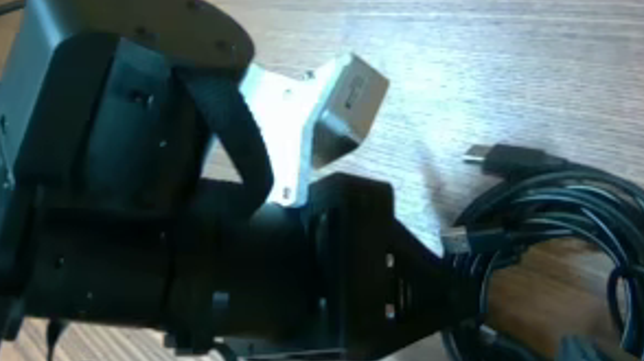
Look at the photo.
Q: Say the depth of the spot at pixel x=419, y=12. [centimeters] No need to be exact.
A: 42cm
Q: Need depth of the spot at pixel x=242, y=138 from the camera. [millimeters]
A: 222mm
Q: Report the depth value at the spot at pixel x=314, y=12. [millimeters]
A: 479mm
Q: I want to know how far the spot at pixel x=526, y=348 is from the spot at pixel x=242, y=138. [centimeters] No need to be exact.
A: 18cm
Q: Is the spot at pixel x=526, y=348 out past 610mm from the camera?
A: nope
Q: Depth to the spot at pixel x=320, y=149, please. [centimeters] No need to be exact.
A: 31cm
